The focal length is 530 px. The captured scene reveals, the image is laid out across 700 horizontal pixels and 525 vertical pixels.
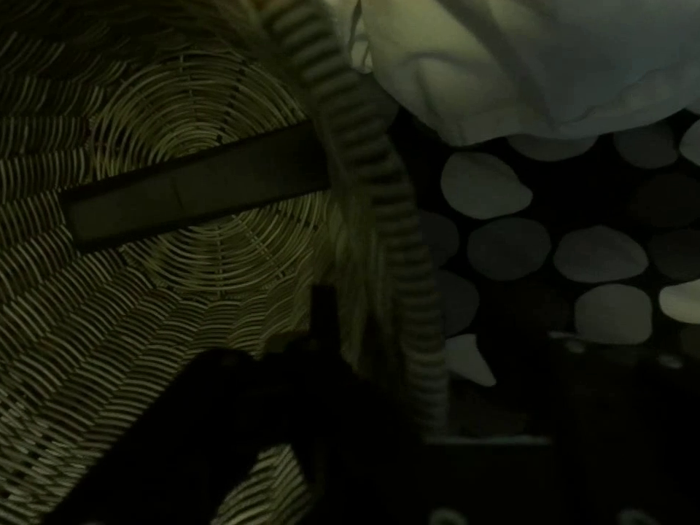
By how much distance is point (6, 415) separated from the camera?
281 mm

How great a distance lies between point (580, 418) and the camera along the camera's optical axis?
0.315ft

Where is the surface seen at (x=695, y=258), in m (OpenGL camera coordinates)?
(0.223, 0.003, -0.367)

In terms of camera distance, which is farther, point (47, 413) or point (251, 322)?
point (251, 322)

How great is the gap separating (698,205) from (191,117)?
1.090 ft

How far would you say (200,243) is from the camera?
389 millimetres

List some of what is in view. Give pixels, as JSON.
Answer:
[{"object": "dark flat bar", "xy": [195, 186]}]

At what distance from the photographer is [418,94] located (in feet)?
1.007

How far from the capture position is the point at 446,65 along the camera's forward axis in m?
0.278

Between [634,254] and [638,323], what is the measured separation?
0.169 ft

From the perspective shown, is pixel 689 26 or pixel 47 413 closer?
pixel 689 26

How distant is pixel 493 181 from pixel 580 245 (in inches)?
2.90

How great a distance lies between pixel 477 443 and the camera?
3.93 inches

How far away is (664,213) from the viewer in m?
0.358

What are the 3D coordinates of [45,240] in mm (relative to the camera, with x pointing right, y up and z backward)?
(-203, 14, -342)

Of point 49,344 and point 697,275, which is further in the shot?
point 697,275

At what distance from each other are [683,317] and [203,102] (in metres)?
0.355

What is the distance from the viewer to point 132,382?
0.339m
